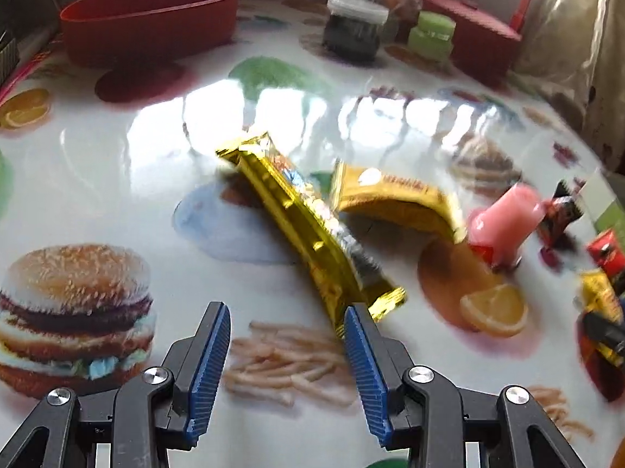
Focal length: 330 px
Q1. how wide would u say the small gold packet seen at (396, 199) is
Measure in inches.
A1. I'd say 1.1 inches.

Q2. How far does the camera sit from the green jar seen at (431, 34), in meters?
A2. The depth is 0.335 meters.

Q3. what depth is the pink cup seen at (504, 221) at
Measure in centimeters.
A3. Maybe 16.3 centimeters.

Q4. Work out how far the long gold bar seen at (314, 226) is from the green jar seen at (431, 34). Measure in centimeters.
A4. ~34.7 centimeters

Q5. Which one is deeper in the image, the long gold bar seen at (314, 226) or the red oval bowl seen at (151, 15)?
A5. I'd go with the red oval bowl.

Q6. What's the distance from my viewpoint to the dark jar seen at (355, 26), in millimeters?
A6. Around 306 millimeters.

